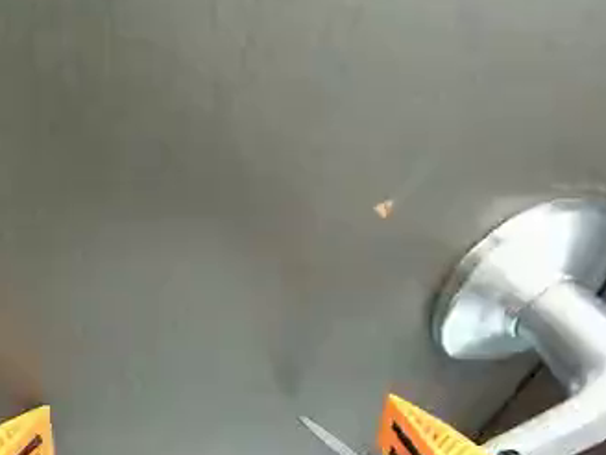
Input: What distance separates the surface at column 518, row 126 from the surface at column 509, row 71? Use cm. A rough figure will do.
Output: 2 cm
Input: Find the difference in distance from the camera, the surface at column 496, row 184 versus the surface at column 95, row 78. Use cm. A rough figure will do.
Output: 8 cm
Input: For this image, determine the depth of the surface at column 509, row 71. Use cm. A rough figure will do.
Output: 17 cm
